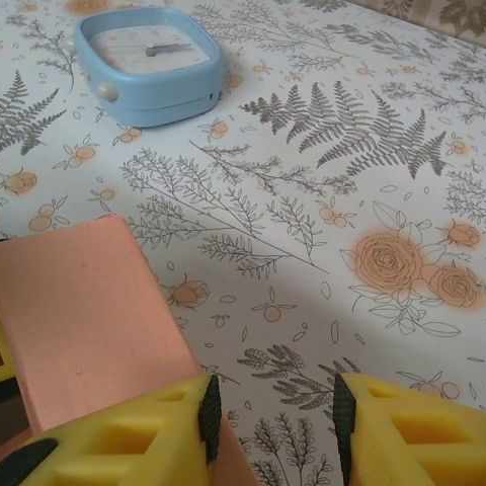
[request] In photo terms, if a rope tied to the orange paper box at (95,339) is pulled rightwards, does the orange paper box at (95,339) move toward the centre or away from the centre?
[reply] toward the centre
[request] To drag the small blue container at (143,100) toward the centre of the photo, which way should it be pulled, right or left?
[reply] right
